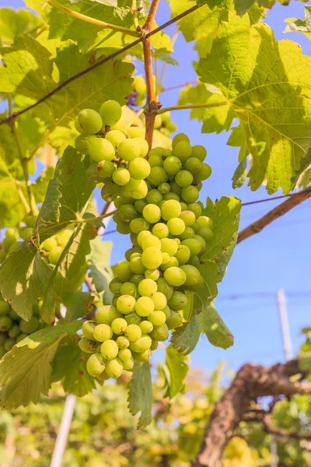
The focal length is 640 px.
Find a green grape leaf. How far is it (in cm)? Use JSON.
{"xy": [141, 394], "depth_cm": 63.8}
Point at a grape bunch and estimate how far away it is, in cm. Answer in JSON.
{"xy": [152, 238], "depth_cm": 47.3}
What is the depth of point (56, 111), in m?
0.66
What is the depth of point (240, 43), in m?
0.54
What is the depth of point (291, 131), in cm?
55.1
